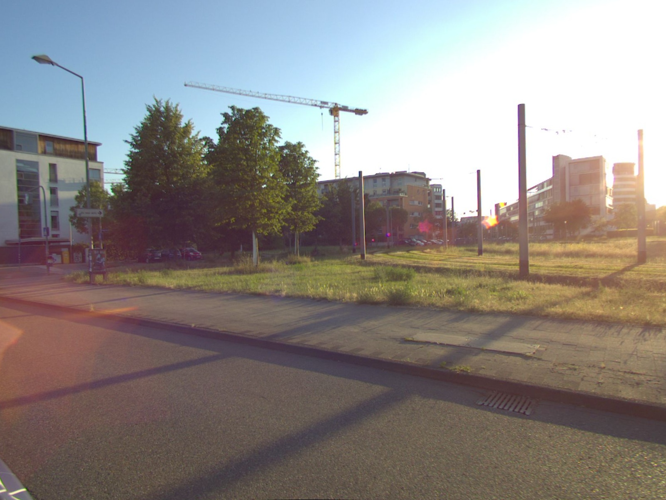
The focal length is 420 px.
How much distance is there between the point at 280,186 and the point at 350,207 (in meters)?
30.9

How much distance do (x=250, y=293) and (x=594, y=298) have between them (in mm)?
8700

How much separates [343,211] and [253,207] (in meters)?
30.8

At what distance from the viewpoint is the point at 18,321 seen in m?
9.25

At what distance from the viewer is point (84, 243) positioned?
51207 mm

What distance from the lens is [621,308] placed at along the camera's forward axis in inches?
308

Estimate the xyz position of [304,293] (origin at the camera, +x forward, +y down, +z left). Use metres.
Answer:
(10.85, 1.12, 0.74)

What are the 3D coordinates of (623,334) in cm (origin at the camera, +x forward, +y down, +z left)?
(619, 118, -417)

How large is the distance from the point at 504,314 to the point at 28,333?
8.85 meters

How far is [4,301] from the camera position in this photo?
43.4 ft

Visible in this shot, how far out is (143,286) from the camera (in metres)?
14.8

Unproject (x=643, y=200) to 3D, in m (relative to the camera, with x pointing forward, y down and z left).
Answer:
(20.94, -2.35, -15.06)

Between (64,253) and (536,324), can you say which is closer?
(536,324)

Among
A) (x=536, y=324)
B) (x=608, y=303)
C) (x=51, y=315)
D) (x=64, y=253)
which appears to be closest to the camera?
(x=536, y=324)

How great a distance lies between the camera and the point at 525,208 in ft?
52.9

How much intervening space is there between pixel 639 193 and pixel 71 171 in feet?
184

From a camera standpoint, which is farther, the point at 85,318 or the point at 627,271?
the point at 627,271

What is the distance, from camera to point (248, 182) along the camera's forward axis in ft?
65.1

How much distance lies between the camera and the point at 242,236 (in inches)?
1435

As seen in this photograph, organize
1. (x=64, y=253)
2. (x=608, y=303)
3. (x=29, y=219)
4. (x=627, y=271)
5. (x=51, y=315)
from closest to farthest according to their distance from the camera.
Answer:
(x=608, y=303)
(x=51, y=315)
(x=627, y=271)
(x=29, y=219)
(x=64, y=253)

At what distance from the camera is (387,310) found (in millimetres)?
8494

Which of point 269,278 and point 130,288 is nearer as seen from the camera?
point 130,288

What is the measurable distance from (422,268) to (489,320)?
47.7ft
